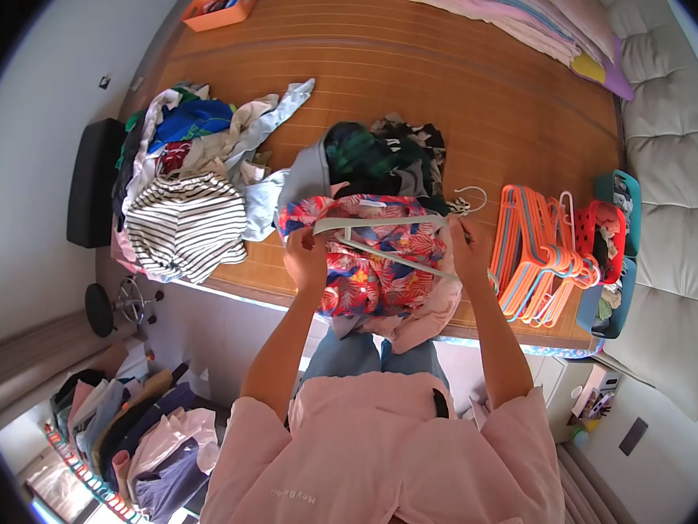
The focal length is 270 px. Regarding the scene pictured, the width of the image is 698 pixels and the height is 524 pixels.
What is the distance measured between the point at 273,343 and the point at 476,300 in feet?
1.042

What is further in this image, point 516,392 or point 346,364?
point 346,364

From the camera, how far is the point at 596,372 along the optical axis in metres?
0.674

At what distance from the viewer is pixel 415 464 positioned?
212mm

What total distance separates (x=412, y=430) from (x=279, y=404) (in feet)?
0.607

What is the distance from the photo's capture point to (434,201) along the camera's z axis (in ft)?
2.233

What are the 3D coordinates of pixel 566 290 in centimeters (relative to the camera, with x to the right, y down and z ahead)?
(63.6, 8.4, 59.3)

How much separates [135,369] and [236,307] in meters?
0.769

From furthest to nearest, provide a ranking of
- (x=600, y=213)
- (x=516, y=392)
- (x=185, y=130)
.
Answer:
(x=185, y=130) > (x=600, y=213) > (x=516, y=392)

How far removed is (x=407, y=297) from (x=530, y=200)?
0.459m

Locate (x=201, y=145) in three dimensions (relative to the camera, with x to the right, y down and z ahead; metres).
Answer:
(-0.448, -0.349, 0.662)

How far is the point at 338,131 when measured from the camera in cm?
55.2

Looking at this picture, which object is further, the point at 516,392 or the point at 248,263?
the point at 248,263

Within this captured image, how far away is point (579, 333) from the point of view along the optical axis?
2.215 ft

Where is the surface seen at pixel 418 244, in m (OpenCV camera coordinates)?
(0.159, -0.040, 0.599)

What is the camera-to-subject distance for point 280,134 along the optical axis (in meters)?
0.725

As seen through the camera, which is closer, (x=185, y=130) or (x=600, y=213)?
(x=600, y=213)

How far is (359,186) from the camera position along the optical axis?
21.56 inches

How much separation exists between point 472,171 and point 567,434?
134.5 cm

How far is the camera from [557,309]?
631mm

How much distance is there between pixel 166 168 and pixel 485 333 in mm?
872

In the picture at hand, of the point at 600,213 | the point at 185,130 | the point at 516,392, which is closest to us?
the point at 516,392

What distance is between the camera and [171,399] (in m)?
0.863
